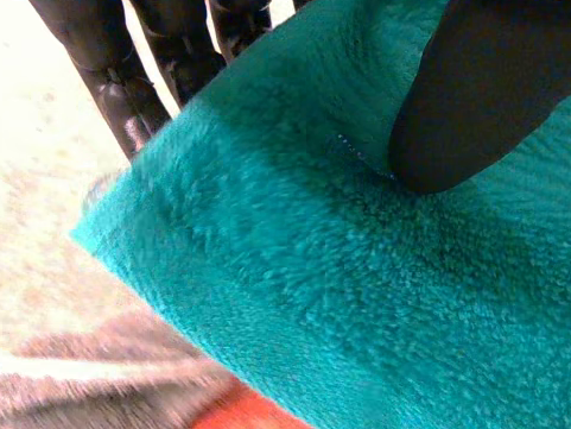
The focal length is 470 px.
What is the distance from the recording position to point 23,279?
0.562 metres

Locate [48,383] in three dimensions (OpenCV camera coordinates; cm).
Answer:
(-10.0, 7.1, 20.1)

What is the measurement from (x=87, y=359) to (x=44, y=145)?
1.389 feet

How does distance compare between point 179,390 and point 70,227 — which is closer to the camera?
point 179,390

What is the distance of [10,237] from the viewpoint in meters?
0.551

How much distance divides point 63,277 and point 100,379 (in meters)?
0.425

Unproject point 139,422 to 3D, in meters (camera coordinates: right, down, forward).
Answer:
(-0.067, 0.095, 0.215)

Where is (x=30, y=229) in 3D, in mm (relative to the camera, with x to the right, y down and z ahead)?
(-299, 18, 558)

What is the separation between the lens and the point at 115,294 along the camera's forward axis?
0.600 metres

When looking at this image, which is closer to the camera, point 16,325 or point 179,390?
point 179,390

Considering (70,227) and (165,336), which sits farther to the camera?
(70,227)

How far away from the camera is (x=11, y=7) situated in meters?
0.527

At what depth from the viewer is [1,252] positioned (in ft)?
1.806

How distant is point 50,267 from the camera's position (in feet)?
1.871

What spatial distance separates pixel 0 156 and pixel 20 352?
15.71 inches

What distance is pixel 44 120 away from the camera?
55.0cm

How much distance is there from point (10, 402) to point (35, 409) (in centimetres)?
1.2

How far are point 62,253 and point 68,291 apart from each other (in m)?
0.048

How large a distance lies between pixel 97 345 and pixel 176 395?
0.142 feet

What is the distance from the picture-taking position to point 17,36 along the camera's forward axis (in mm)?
532

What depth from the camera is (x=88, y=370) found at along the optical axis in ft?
0.650
